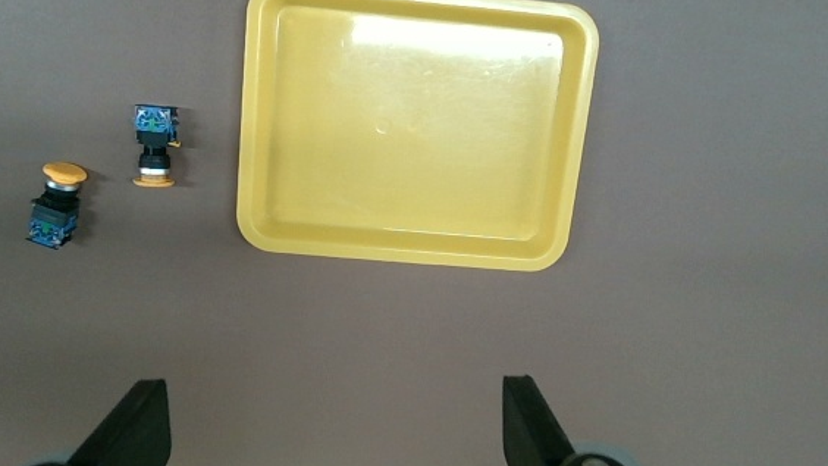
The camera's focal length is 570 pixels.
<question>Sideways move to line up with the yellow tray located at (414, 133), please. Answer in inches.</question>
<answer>Right: 2.2 in.</answer>
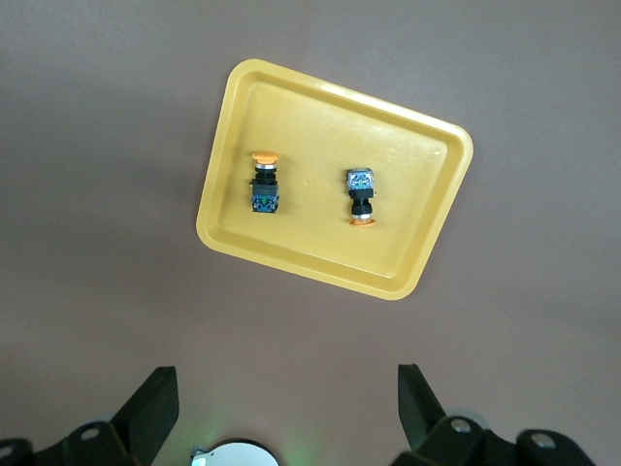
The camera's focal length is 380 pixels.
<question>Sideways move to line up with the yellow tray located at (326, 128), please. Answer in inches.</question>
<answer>Right: 1.3 in.</answer>
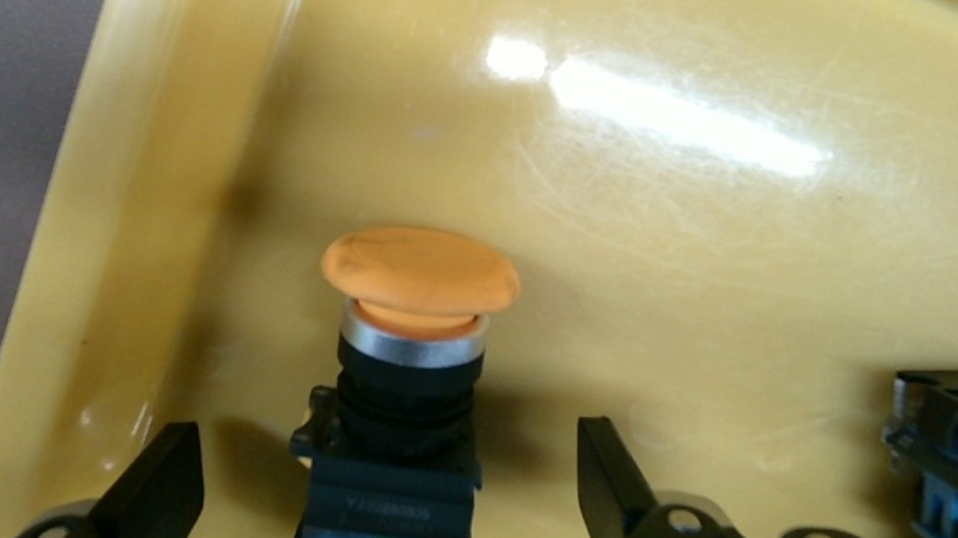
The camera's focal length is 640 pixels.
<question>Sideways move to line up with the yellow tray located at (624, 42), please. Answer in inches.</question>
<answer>Right: 2.1 in.</answer>
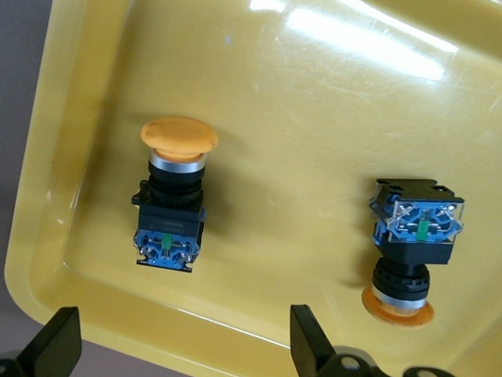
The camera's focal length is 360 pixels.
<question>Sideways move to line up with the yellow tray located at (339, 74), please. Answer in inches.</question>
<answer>Right: 3.1 in.</answer>
